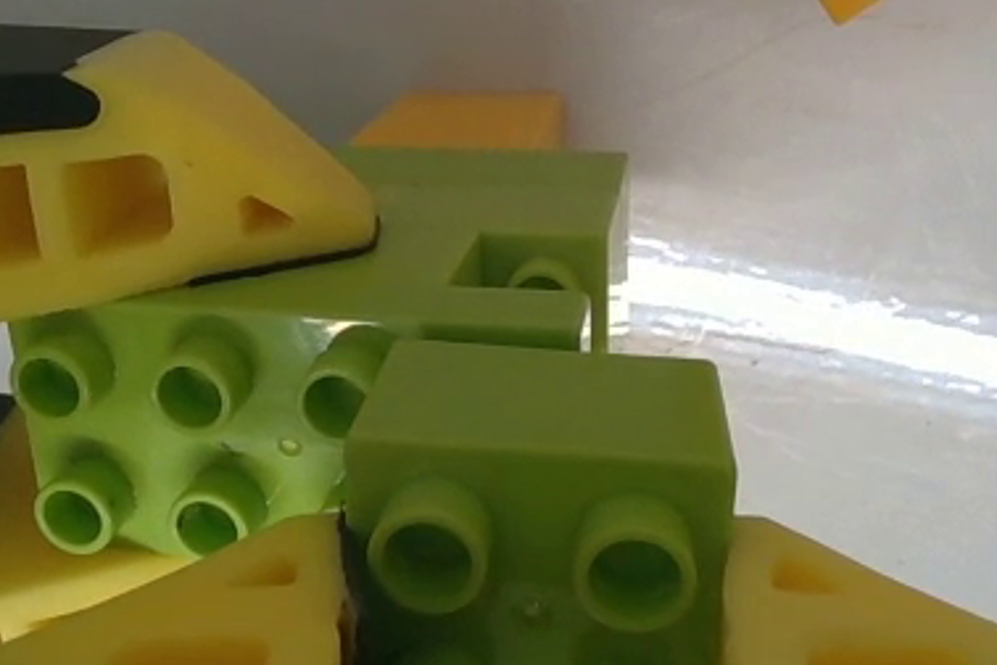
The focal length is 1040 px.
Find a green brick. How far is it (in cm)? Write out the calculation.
Position in the image: (539, 507)
Endpoints: (365, 554), (720, 579)
Size in the image = √((720 − 365)² + (579 − 554)²) = 356 px
Actual size ≈ 2.8 cm
Distance = focal length × actual size ÷ size in the image = 1040 × 2.8 ÷ 356 = 8.2 cm
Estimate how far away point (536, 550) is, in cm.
8.3
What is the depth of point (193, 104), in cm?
11.2
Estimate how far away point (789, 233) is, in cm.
20.4
